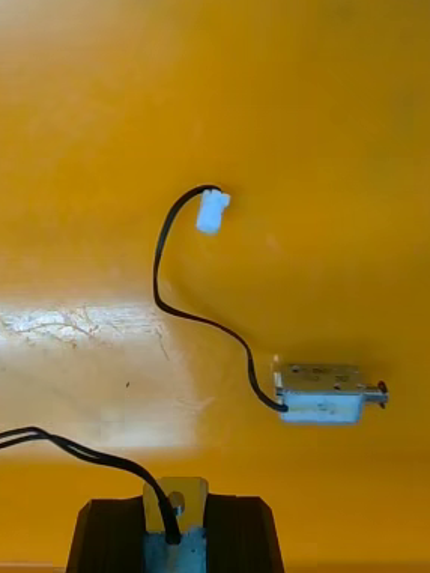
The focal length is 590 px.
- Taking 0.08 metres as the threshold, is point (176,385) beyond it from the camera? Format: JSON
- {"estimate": true}
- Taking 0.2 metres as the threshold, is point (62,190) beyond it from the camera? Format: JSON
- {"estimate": false}
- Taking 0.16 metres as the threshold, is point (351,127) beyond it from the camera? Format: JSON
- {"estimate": false}
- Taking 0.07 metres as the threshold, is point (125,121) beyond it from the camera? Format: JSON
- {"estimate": true}
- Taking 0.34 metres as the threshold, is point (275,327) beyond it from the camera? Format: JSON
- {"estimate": false}
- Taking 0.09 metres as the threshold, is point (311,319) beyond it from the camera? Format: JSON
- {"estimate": true}
